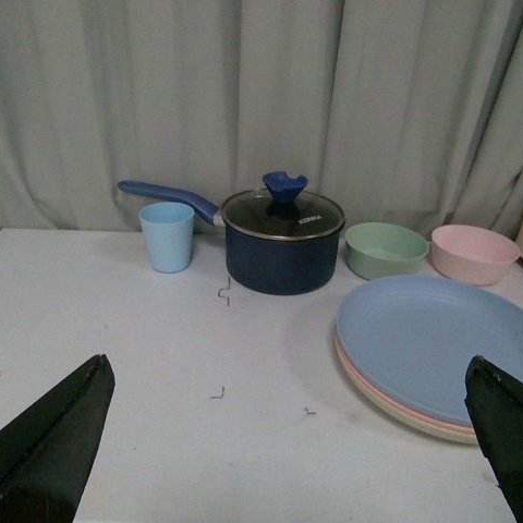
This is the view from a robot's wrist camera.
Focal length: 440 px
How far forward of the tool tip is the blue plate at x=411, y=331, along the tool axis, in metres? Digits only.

0.32

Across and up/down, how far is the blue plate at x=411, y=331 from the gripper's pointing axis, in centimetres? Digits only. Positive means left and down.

-19, 25

